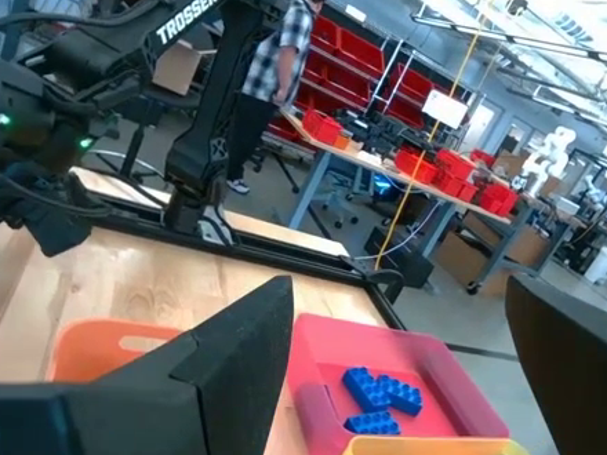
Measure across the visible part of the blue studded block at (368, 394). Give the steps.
Actual size ≈ 6.2 cm
Endpoints: (349, 369), (380, 410)
Size in the image = √((380 - 349)² + (410 - 369)²) = 51 px
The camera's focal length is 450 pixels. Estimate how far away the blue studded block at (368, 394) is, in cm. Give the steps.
Distance from the camera = focal length × actual size / size in the image = 450 × 6.2 / 51 = 54.7 cm
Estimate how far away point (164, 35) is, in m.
0.452
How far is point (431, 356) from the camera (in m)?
0.663
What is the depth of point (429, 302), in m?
3.237
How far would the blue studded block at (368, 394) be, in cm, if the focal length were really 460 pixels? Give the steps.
Distance from the camera = focal length × actual size / size in the image = 460 × 6.2 / 51 = 55.9 cm
